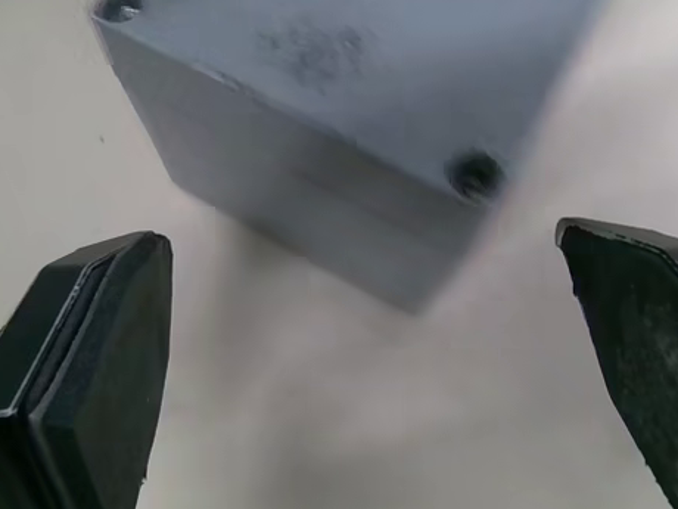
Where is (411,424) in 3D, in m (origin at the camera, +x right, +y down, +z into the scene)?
(0.014, 0.033, 0.117)

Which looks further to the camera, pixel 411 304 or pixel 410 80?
pixel 411 304

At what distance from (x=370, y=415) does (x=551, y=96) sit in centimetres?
6.8

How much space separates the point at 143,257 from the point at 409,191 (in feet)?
0.132

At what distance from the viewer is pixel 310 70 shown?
85mm

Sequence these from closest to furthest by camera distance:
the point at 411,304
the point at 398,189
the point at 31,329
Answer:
the point at 31,329, the point at 398,189, the point at 411,304

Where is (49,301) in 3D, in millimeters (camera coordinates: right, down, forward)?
(-34, 6, 67)

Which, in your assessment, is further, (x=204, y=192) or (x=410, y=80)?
(x=204, y=192)

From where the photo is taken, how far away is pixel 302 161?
0.094 meters

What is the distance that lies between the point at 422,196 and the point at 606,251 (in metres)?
0.031

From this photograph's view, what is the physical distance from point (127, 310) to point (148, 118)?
1.94 inches

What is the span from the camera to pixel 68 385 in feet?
0.196

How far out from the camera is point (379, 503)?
111 mm

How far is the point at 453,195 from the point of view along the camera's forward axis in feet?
0.260

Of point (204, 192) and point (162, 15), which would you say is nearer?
point (162, 15)

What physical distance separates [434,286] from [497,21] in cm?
4.6

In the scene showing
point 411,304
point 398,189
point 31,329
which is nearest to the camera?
point 31,329

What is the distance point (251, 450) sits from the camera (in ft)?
0.361

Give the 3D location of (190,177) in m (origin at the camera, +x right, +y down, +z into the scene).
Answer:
(-0.031, -0.016, 0.121)

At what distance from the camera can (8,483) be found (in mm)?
59

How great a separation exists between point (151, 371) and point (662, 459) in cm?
6.9

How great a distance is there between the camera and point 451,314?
0.124 metres

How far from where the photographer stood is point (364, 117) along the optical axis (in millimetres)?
83
